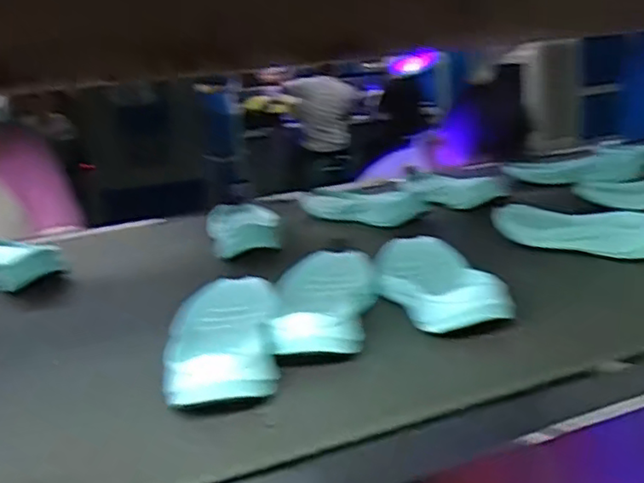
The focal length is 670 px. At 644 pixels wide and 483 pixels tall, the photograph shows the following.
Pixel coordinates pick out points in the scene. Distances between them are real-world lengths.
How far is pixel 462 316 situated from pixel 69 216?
3.434 ft

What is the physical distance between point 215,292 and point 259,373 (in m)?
0.14

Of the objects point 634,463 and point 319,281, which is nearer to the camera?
point 319,281

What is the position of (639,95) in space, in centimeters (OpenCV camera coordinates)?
(76.0, -34.9, 160.3)

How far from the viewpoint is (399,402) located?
443 millimetres

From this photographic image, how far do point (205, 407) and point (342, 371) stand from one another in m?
0.10

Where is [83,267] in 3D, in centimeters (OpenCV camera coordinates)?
(-29.1, 3.2, 82.2)

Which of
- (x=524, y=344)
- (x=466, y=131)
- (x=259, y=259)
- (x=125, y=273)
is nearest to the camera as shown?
(x=524, y=344)

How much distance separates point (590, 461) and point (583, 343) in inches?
11.30

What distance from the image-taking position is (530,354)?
0.52 meters

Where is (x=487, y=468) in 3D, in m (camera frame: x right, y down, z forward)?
(0.178, 0.244, 0.721)

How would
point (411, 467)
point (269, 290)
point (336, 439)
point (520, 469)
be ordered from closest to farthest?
point (411, 467) → point (336, 439) → point (269, 290) → point (520, 469)

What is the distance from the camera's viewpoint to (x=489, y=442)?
0.38m

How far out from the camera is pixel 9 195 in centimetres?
122.1

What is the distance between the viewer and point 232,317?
55.7cm

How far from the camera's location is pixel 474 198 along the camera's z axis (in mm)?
881

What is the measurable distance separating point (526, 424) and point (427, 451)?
65 millimetres

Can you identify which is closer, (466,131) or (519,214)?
(519,214)

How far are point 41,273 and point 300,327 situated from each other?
40.0cm

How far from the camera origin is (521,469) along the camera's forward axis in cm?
73.0

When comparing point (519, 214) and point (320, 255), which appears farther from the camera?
point (519, 214)

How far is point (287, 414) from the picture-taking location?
43.0 cm

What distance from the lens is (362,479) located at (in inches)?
14.35
